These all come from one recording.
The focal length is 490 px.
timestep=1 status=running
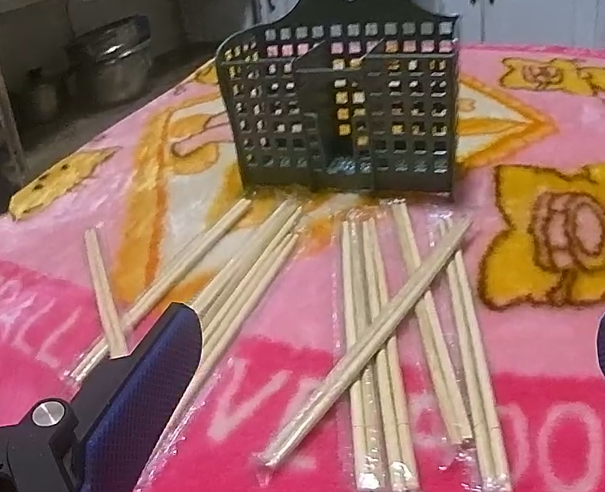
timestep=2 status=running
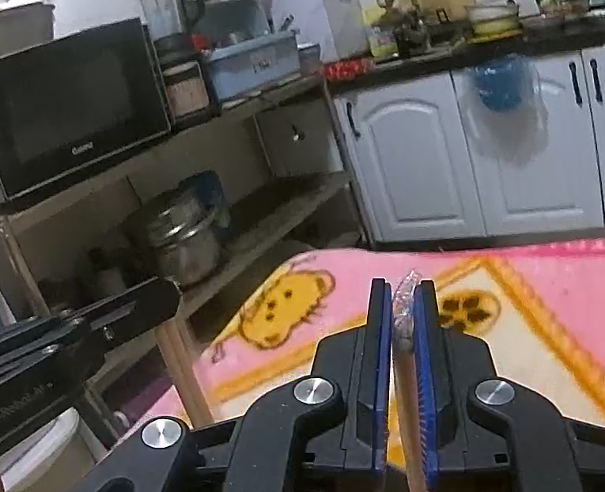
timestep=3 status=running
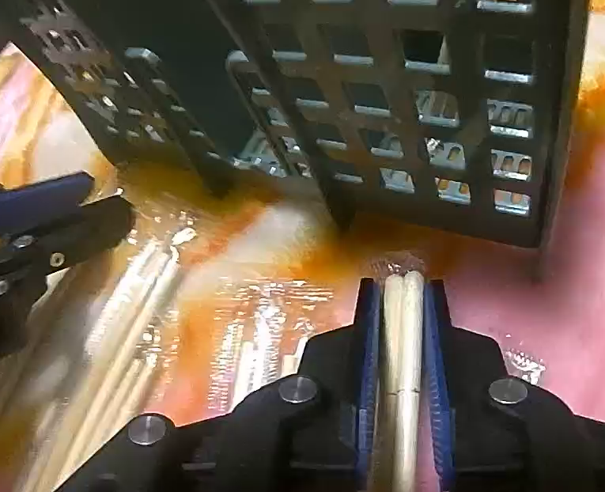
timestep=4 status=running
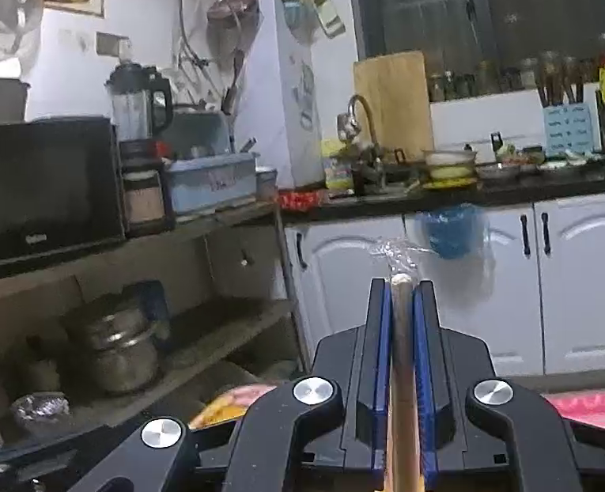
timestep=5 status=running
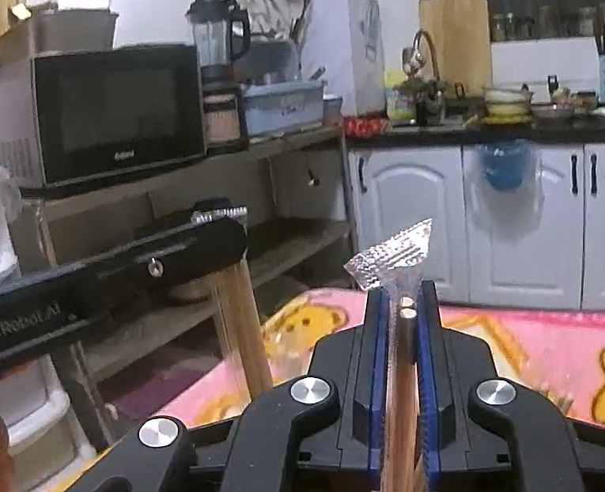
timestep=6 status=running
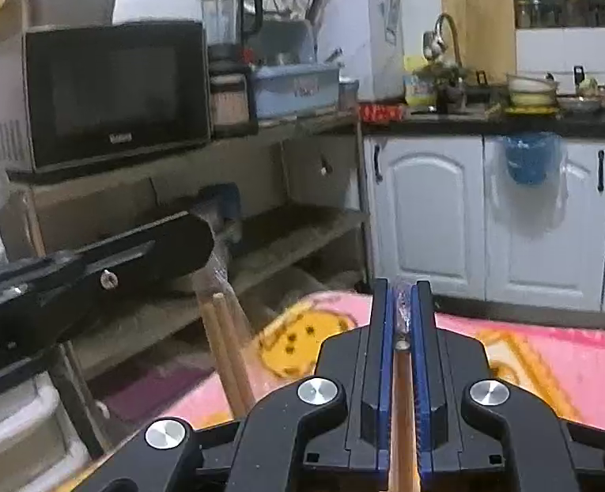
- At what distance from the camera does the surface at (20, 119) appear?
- Around 793 mm.
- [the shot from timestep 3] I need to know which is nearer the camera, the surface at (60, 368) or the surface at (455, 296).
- The surface at (455, 296).
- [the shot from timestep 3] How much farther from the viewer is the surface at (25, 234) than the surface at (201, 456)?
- Around 73 mm.
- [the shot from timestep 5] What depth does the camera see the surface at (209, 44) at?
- Around 1275 mm.
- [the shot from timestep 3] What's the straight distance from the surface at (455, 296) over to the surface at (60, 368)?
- Around 138 mm.
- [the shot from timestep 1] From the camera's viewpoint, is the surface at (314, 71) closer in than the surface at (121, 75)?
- Yes.
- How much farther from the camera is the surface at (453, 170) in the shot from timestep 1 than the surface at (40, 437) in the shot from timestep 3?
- 180 mm.
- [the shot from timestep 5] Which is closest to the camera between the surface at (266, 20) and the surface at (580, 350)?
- The surface at (580, 350).
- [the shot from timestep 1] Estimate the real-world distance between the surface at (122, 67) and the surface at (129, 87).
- Around 59 mm.
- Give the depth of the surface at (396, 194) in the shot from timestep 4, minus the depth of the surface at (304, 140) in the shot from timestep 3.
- 1484 mm.
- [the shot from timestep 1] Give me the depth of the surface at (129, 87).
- Around 1190 mm.
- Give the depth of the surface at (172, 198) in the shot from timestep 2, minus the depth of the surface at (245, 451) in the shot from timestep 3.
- 1129 mm.
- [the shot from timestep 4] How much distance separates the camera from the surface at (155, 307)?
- Around 1276 mm.
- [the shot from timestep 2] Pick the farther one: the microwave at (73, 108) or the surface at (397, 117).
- The surface at (397, 117).
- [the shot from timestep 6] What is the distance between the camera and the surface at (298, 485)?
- Around 68 mm.
